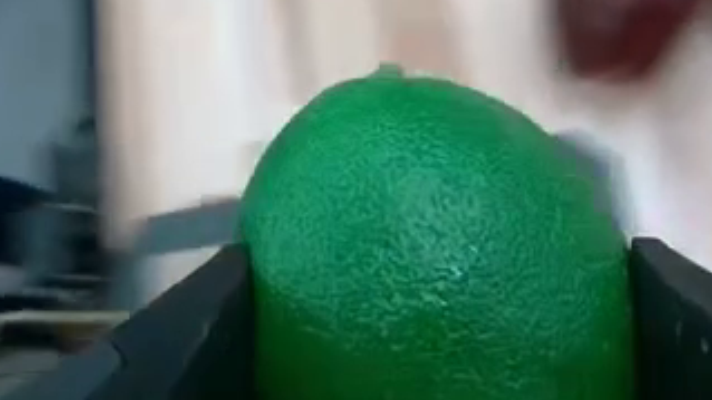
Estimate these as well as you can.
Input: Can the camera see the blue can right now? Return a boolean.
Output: False
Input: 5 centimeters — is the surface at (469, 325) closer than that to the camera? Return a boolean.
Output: False
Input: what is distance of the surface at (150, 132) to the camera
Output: 45.5 centimeters.
